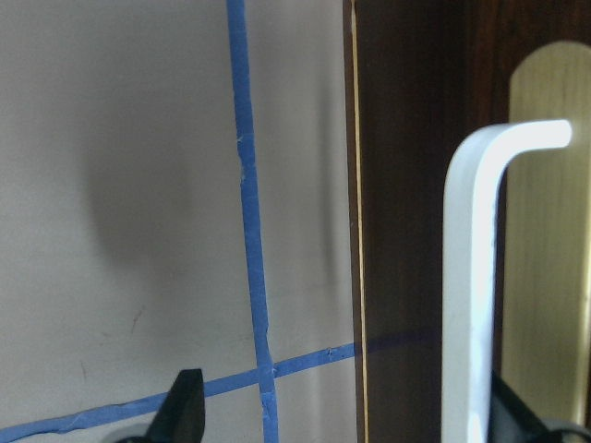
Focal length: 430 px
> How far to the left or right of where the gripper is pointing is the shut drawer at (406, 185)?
1.6 inches right, approximately.
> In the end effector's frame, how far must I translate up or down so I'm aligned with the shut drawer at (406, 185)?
Move 2.8 inches up.
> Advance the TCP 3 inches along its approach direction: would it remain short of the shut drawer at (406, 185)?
No.
